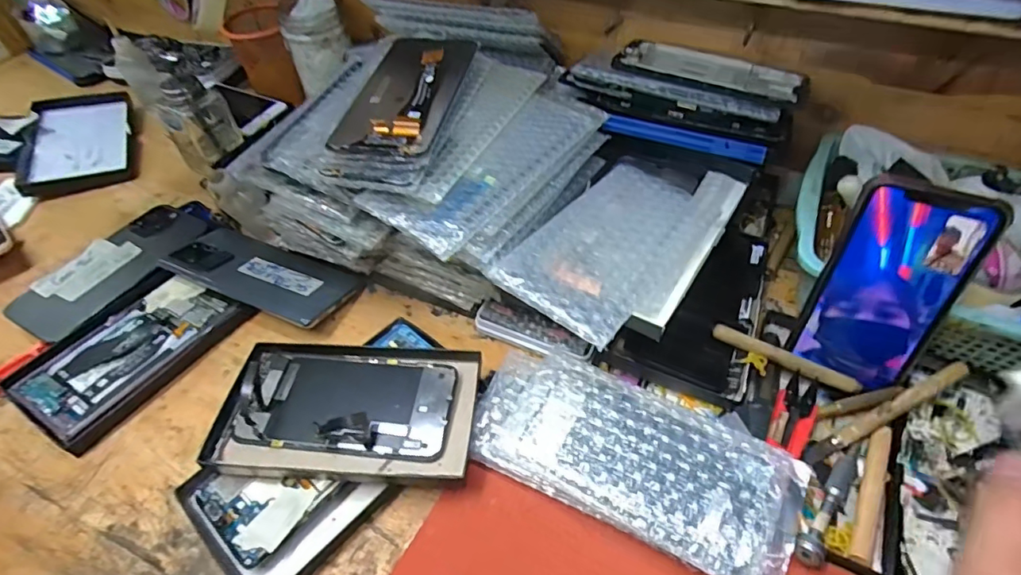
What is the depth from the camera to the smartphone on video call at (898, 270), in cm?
34.1
